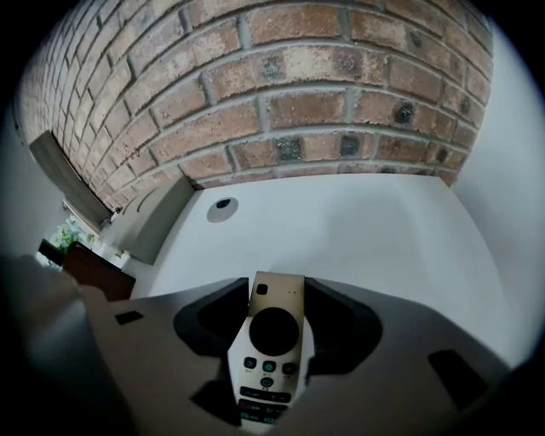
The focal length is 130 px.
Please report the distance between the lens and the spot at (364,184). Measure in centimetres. Depth: 18.9 cm.
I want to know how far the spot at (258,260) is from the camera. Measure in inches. The depth is 5.6 in.
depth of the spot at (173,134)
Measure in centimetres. 17.3 cm from the camera.
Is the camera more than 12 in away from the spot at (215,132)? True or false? False.
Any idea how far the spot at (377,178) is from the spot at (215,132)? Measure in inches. About 11.5 in apart.
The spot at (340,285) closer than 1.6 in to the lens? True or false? False.
